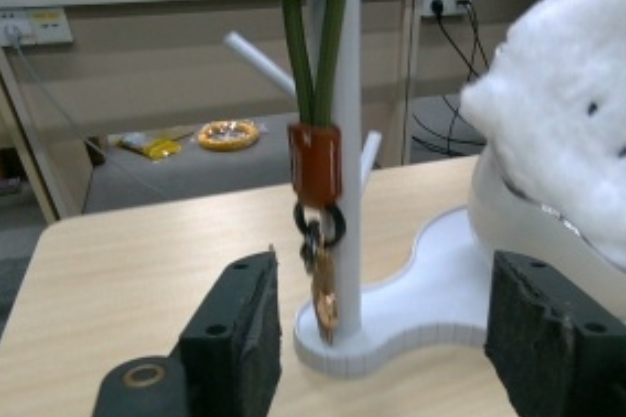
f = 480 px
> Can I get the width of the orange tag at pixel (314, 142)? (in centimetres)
2.0 centimeters
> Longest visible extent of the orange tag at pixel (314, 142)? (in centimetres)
3.3 centimeters
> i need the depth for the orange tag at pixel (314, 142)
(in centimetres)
18.8 centimeters
